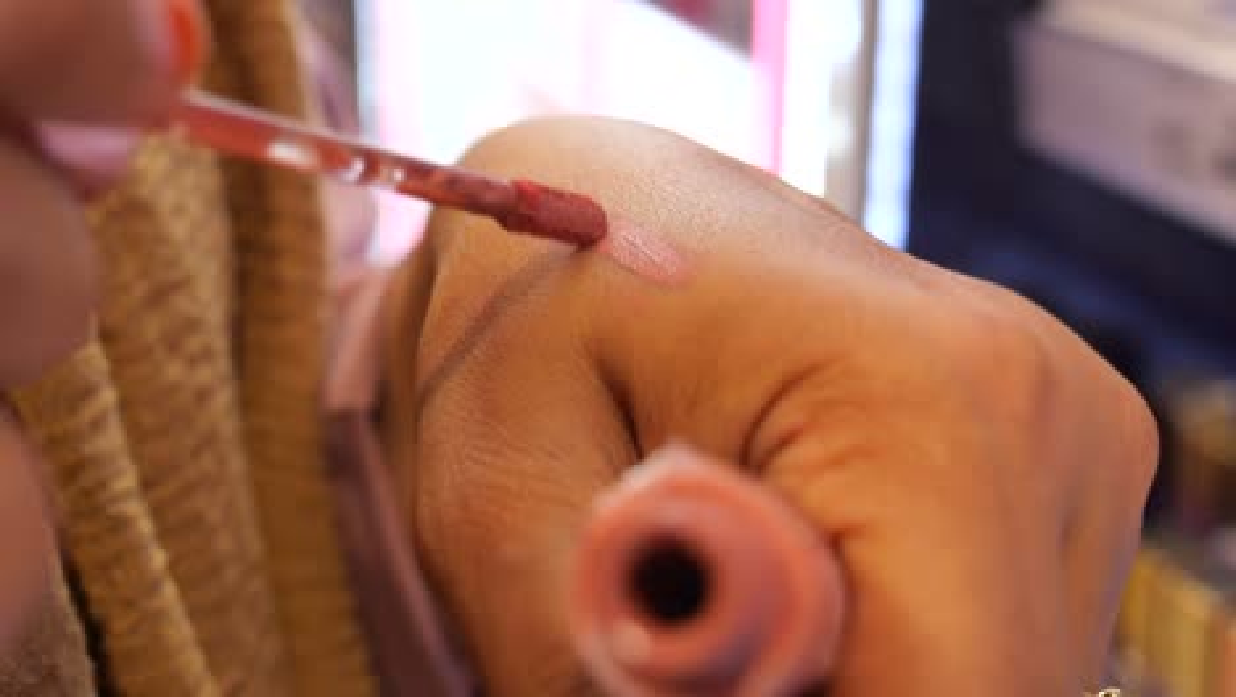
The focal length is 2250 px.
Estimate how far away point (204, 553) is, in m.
0.325
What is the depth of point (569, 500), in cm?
23.2
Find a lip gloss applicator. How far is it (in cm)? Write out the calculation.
Pixel: (389, 170)
Endpoints: (172, 117), (606, 228)
Size in pixels = sqrt((606 - 172)^2 + (228 - 117)^2) = 448 px
Actual size: about 4.6 cm
Depth = focal length * actual size / size in pixels = 2250 * 4.6 / 448 = 23.1 cm
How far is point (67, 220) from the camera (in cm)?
20.6
